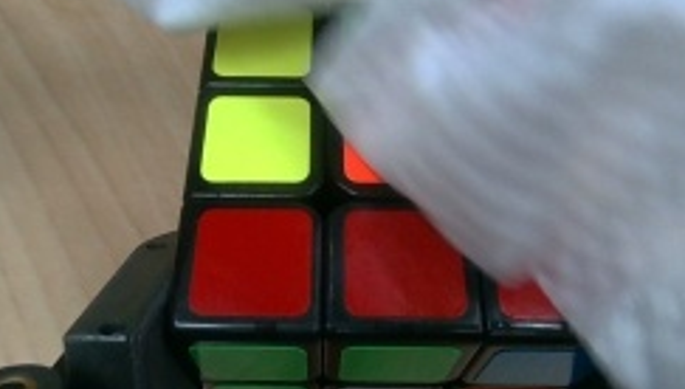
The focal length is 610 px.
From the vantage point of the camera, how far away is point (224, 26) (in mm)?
84

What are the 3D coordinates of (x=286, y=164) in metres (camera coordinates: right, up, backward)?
(-0.007, 0.003, -0.074)

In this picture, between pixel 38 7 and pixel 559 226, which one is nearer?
pixel 559 226

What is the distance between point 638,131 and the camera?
6.6 cm

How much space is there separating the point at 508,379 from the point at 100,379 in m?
0.049

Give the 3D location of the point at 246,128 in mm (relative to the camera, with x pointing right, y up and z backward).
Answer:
(-12, 8, -77)

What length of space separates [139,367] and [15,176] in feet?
0.370

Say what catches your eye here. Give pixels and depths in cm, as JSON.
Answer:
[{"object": "cube", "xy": [342, 291], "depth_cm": 6.5}]

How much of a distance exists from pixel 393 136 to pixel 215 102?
2.3 centimetres

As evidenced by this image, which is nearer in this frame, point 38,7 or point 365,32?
point 365,32

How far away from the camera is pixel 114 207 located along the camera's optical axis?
0.151 m

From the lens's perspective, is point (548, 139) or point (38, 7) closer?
point (548, 139)

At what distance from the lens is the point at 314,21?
0.087m

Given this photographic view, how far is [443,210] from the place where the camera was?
68 millimetres

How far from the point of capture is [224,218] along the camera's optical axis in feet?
0.228

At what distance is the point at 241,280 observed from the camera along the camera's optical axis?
6.5 cm

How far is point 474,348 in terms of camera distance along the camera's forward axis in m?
0.067

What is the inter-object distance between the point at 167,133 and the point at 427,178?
113 mm
